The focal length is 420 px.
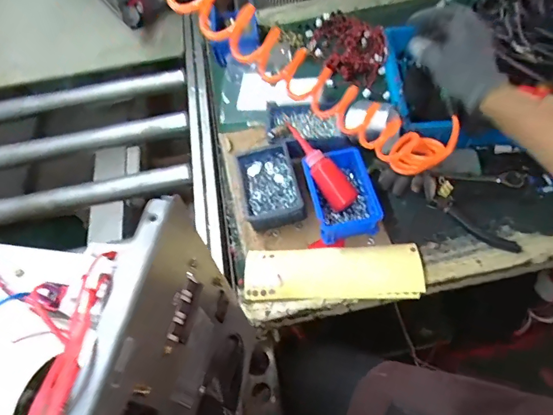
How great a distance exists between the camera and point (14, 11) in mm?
1082

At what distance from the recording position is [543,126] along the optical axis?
0.43 metres

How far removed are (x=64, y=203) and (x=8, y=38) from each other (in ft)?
1.81

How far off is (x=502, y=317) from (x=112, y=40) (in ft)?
3.89

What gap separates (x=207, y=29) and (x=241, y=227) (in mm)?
323

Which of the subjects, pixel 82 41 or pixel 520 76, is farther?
pixel 82 41

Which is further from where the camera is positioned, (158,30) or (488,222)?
(158,30)

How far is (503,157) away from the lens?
721 millimetres

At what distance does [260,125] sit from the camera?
2.688 feet

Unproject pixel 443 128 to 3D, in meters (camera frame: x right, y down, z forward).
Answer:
(0.281, -0.132, 0.685)

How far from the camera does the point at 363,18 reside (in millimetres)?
1042

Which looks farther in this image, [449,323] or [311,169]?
[449,323]

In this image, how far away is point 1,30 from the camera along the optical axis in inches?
43.12

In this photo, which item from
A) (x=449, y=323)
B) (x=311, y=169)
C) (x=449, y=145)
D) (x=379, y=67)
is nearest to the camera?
(x=449, y=145)

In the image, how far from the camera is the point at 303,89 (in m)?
0.85

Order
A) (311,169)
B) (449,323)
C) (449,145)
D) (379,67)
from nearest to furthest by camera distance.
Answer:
(449,145)
(311,169)
(379,67)
(449,323)

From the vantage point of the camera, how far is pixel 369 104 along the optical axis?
0.74 meters

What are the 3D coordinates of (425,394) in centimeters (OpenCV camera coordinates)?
(18.8, 23.5, 51.6)

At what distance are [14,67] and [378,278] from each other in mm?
1097

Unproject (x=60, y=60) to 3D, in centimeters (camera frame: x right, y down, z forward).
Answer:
(-57.4, -39.1, 114.4)

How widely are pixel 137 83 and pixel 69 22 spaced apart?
25.7cm

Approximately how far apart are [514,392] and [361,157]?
408 millimetres

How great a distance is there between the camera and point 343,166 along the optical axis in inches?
28.15
